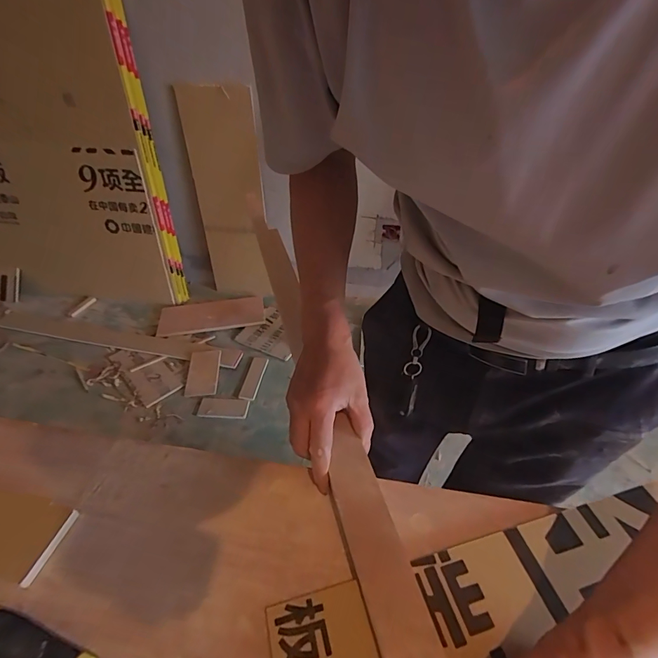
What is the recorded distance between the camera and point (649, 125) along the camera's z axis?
0.183m

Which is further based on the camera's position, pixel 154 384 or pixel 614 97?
pixel 154 384

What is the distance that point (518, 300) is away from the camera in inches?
13.15

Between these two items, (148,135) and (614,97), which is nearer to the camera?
(614,97)

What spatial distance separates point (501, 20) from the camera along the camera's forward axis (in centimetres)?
17.8

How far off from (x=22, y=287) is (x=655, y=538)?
2.252m

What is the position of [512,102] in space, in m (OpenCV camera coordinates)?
(0.094, -0.115, 0.201)

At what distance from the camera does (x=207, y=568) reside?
0.367 m

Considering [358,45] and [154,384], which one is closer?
[358,45]

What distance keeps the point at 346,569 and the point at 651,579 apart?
0.752 feet

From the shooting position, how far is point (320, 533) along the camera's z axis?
1.263 ft

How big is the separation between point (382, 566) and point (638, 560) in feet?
0.603

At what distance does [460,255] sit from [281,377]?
1.203m

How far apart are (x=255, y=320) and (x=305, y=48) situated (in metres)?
1.468

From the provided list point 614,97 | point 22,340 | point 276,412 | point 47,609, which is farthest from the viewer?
point 22,340

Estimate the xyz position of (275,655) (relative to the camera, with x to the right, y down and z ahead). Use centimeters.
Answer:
(-4.2, 25.9, 31.1)

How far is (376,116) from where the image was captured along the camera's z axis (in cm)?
25.8

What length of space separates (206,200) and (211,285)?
0.413 meters

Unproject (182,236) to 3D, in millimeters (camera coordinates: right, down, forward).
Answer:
(-626, -398, 1684)

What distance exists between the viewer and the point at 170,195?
5.218 feet

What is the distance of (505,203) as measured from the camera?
0.248 m

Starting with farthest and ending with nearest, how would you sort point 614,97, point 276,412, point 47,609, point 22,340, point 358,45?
point 22,340, point 276,412, point 47,609, point 358,45, point 614,97

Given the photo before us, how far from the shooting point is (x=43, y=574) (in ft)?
1.172
